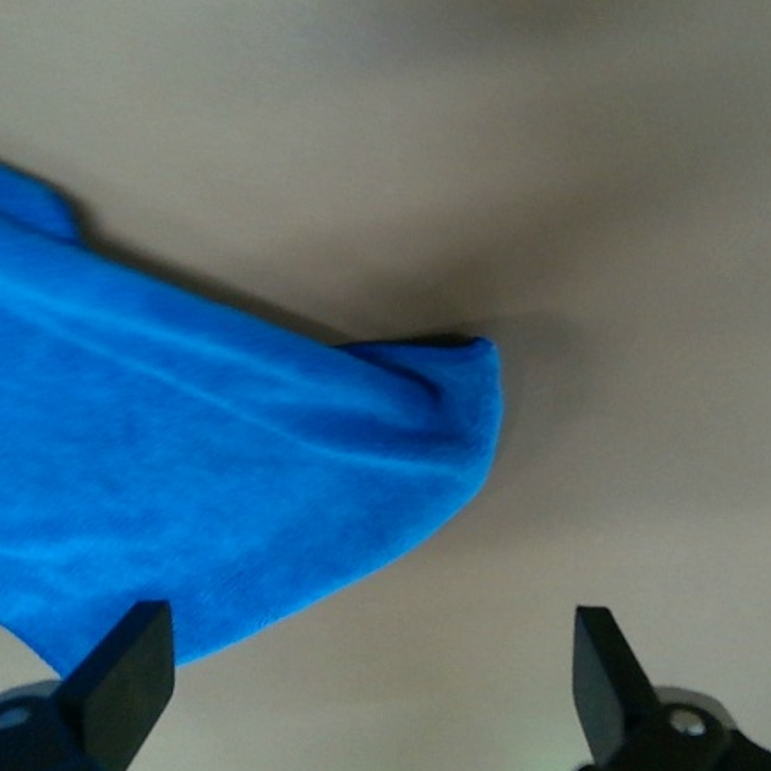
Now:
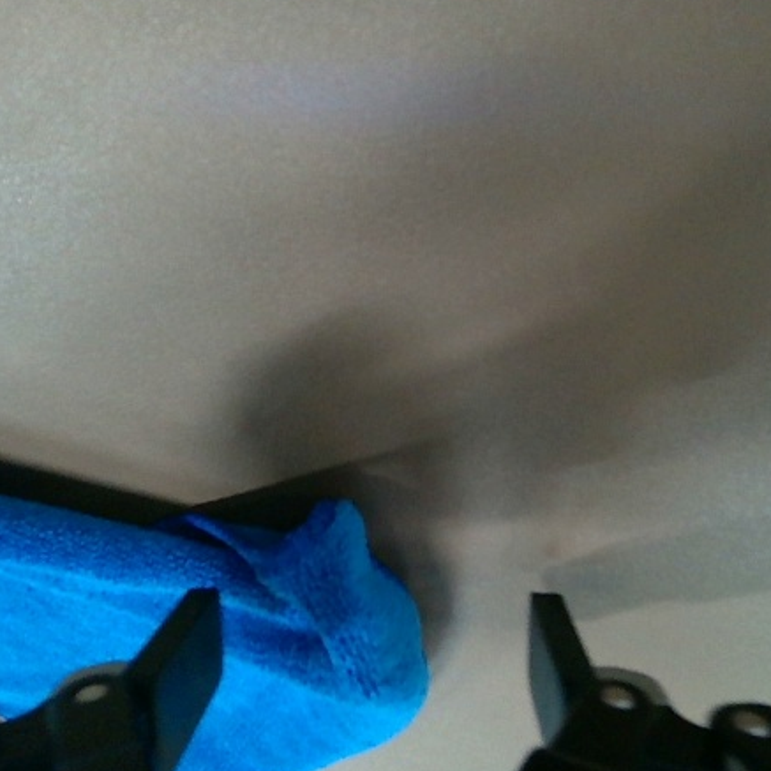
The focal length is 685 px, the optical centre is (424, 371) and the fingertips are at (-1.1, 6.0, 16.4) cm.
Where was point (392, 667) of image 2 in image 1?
[492, 432]
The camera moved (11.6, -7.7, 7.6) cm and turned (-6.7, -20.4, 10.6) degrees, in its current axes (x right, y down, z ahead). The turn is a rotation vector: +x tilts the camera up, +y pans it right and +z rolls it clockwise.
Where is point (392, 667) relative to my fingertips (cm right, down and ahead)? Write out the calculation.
In image 1: (492, 432)
Lens distortion: small
With the camera's turn undone = (492, 432) rotated by (6.7, 20.4, -10.6) degrees = (761, 314)
Shift in x = 761 − 392 = 369 px
Pixels from centre = 761 − 424 = 337 px
Depth = (focal length × move right − pixels from centre × move ahead) / shift = (685 × 11.6 − 337 × 7.6) / 369 = (7946 − 2561.2) / 369 = 5384.8 / 369 = 14.6 cm
Right of the camera = (x − centre x) × depth / focal length = (392 − 424) × 14.6 / 685 = -0.7 cm
Down from the camera = (y − centre y) × depth / focal length = (667 − 371) × 14.6 / 685 = 6.3 cm
Offset = (right, down, depth) − fingertips = (-0.7, 6.3, 14.6) − (-1.1, 6.0, 16.4) = (0.4, 0.3, -1.8) cm
Is that point where the fingertips would close? yes
